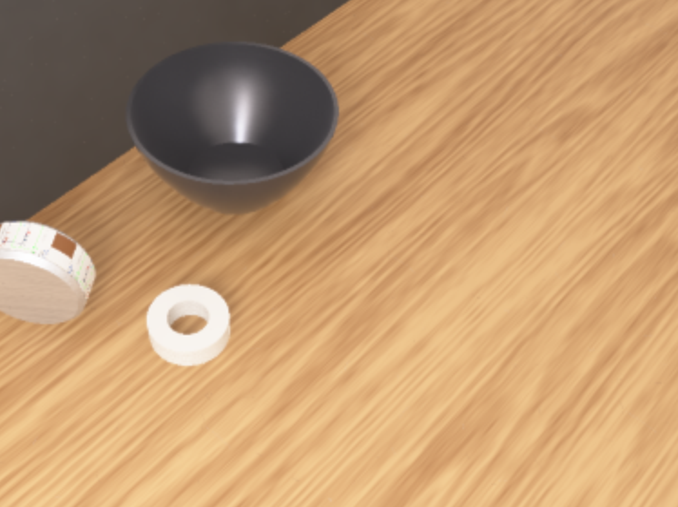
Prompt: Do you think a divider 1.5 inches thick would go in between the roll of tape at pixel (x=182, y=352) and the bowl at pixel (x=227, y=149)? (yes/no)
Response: Yes

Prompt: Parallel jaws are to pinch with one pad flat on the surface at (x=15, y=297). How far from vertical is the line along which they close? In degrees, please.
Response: Approximately 90°

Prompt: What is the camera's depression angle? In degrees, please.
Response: Approximately 50°

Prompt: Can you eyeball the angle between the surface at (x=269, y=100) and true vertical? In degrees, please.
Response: Approximately 30°

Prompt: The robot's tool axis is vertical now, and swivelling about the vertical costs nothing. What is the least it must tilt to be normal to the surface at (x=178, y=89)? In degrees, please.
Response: Approximately 66°

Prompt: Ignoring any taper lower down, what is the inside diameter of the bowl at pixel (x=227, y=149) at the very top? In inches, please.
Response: Approximately 6.4 inches

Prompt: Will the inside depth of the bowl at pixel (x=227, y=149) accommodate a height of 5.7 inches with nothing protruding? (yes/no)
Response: No

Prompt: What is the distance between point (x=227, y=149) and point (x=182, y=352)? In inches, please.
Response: Approximately 9.0 inches

